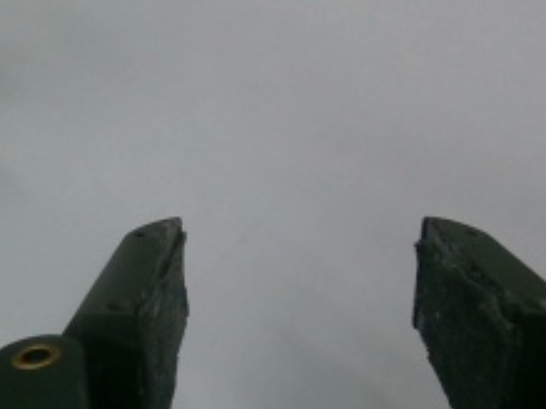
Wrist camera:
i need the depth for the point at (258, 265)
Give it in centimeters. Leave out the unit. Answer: 16.9
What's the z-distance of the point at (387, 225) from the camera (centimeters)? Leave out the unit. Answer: 17.2
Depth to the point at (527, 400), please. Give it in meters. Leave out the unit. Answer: 0.071
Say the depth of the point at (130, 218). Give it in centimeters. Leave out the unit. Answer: 18.7
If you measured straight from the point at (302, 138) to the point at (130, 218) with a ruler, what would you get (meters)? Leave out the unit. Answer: 0.068
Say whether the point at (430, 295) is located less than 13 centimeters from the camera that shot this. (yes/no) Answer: yes
